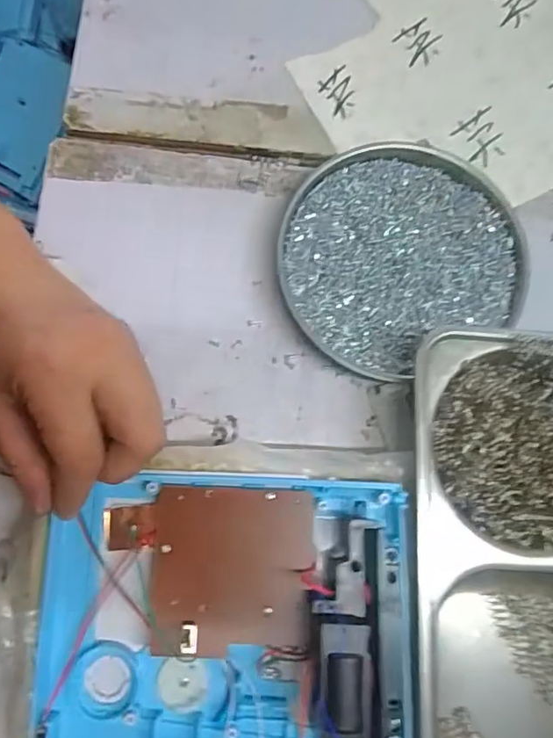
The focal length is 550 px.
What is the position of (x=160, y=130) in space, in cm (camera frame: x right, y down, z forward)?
(-7.2, -14.4, 33.3)

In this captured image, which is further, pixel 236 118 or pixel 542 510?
pixel 236 118

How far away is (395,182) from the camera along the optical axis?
0.336 m

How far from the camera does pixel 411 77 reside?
36.0 cm

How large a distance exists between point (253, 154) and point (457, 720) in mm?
329

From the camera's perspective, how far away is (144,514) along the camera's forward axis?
0.262 meters

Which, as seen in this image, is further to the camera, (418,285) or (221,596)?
(418,285)

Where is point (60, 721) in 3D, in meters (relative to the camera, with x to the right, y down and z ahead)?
(-0.098, 0.158, 0.242)

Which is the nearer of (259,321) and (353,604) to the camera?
(353,604)

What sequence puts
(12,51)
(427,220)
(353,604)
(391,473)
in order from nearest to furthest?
1. (353,604)
2. (391,473)
3. (427,220)
4. (12,51)

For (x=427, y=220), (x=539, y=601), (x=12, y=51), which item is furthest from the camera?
(x=12, y=51)

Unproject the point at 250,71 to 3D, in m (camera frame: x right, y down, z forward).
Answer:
(-0.018, -0.188, 0.352)

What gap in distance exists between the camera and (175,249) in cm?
32.6

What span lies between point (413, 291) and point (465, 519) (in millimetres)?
129

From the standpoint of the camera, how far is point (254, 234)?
33.2cm

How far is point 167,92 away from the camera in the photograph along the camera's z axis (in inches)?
13.25

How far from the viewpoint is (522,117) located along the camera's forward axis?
35.7 centimetres

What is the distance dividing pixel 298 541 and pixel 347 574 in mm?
27

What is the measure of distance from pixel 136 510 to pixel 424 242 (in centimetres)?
22.1

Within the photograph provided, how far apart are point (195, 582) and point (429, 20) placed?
368 millimetres

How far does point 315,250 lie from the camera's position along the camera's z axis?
12.73 inches

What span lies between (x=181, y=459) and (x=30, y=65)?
0.624 metres

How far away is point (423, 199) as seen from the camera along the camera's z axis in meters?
0.337
